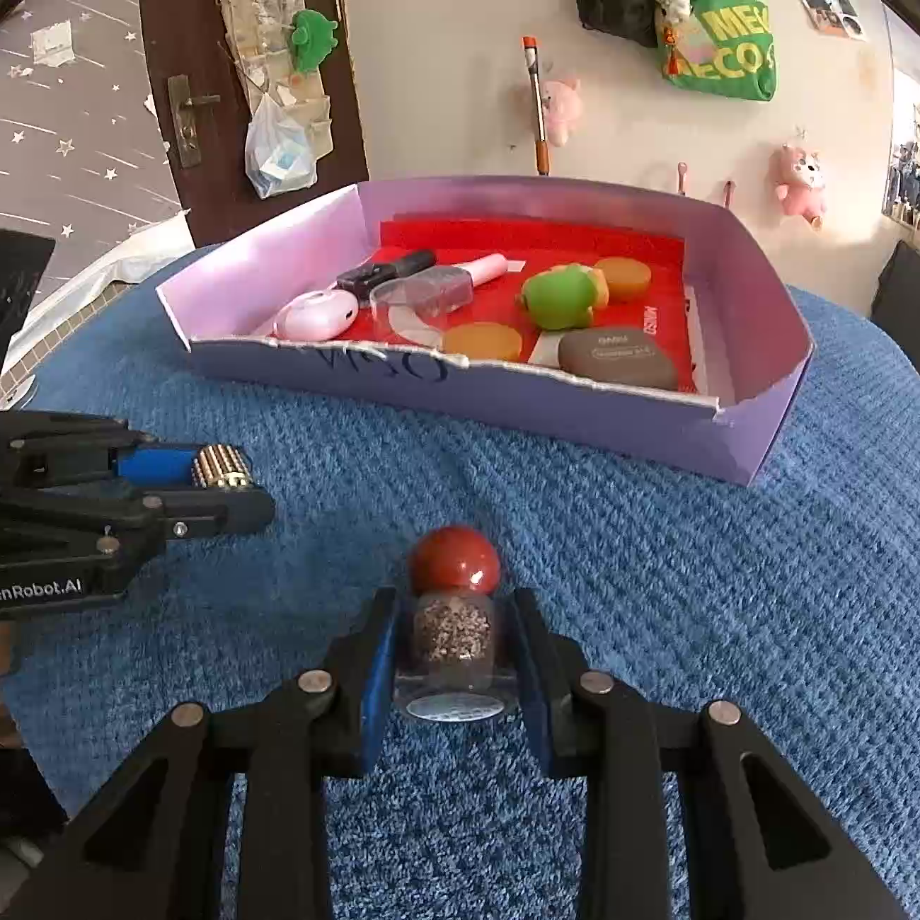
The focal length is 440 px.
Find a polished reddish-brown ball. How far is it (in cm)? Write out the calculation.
Position in the image: (453, 557)
Endpoints: (409, 560), (498, 558)
Span in the image = sqrt((498 - 409)**2 + (560 - 558)**2) = 89 px
Actual span ~ 2.4 cm
Depth = focal length * actual span / span in the image = 440 * 2.4 / 89 = 11.9 cm
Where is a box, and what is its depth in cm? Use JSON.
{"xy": [752, 346], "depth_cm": 15.6}
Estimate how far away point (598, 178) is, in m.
0.984
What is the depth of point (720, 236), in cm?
22.1
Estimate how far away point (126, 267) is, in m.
0.563
